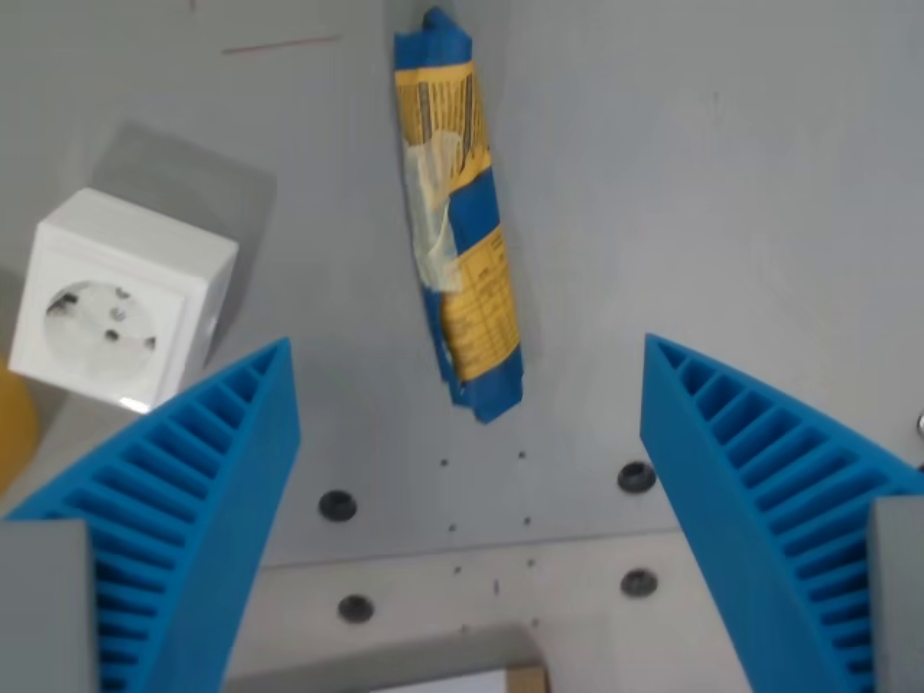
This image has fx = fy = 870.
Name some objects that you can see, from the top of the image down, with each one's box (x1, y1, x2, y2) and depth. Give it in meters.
- blue and yellow wrapper: [394, 9, 523, 423]; 0.329 m
- white power socket: [10, 188, 238, 413]; 0.333 m
- yellow object: [440, 227, 520, 381]; 0.341 m
- yellow object: [0, 358, 39, 494]; 0.378 m

